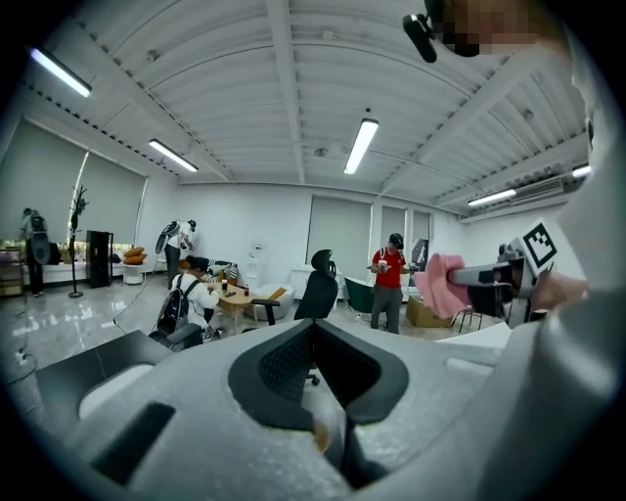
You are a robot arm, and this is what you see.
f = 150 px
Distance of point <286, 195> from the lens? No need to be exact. 348 cm from the camera.
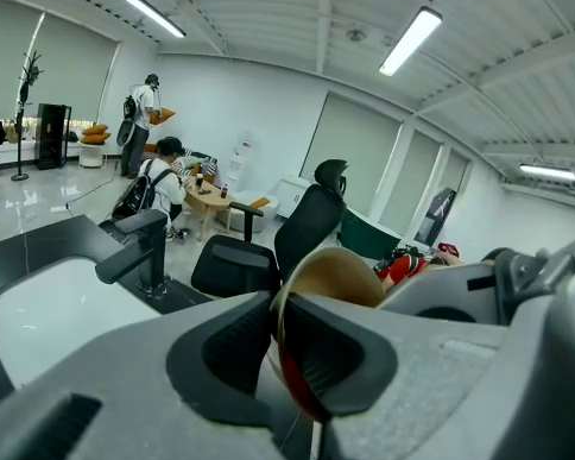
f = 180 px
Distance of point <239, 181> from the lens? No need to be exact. 308 cm from the camera.
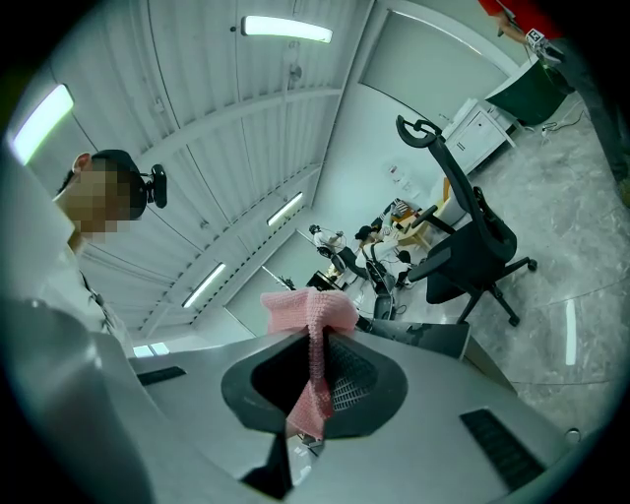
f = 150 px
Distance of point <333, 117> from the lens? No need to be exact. 241 cm from the camera.
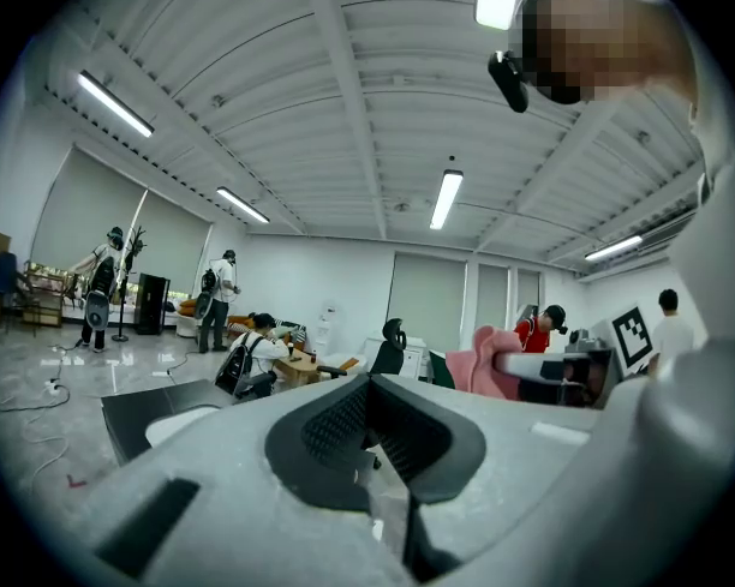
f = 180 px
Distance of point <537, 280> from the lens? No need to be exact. 322 cm from the camera.
